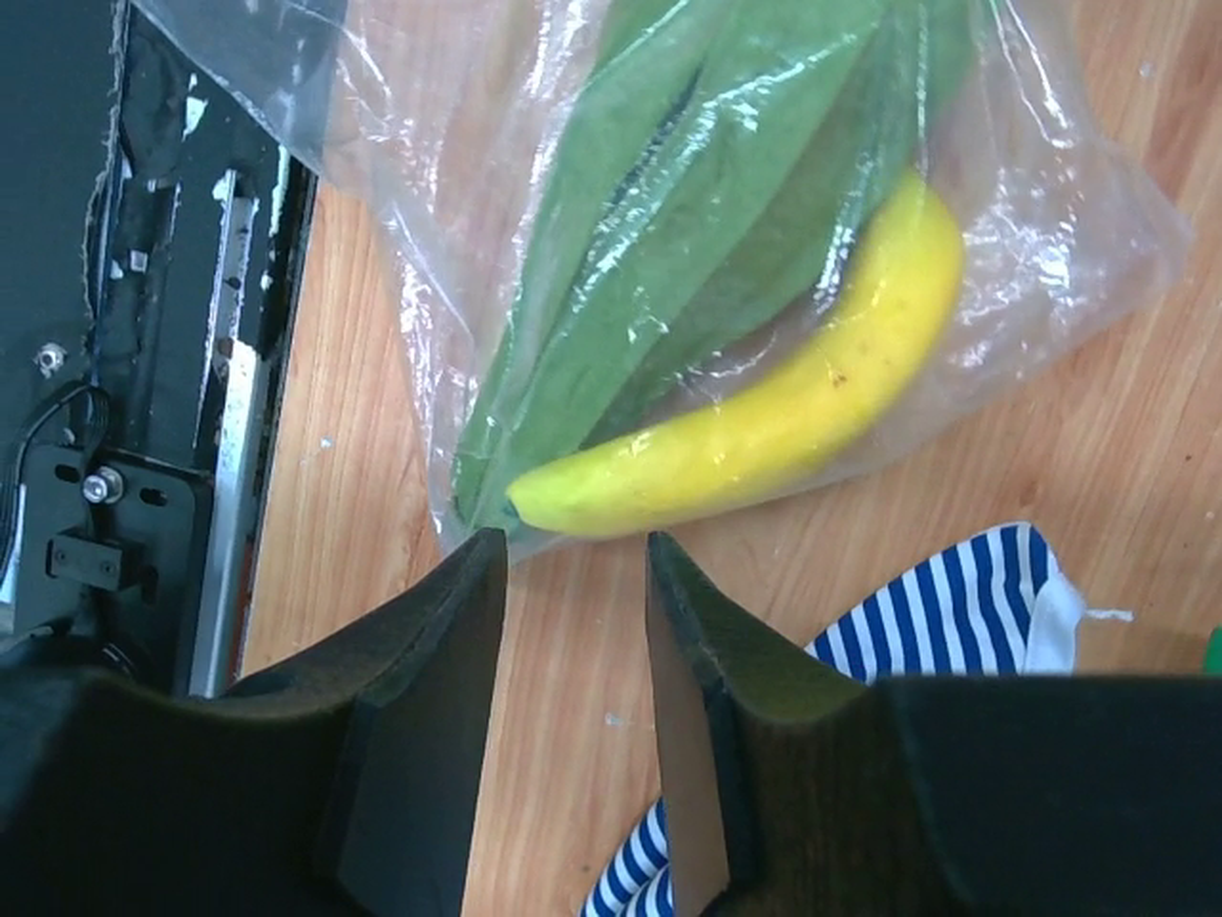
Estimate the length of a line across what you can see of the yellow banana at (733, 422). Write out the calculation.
Real span ≈ 13.6 cm
Edge pixels: (588, 536), (962, 243)
Span in pixels = √((962 - 588)² + (536 - 243)²) = 475 px
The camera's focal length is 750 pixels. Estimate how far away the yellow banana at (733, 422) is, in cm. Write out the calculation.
Depth = focal length · real span / span in pixels = 750 · 13.6 / 475 = 21.5 cm
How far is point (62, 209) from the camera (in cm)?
26.4
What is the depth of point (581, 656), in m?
0.27
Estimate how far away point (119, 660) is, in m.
0.28
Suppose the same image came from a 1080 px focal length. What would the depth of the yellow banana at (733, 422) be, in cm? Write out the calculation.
Depth = focal length · real span / span in pixels = 1080 · 13.6 / 475 = 30.9 cm
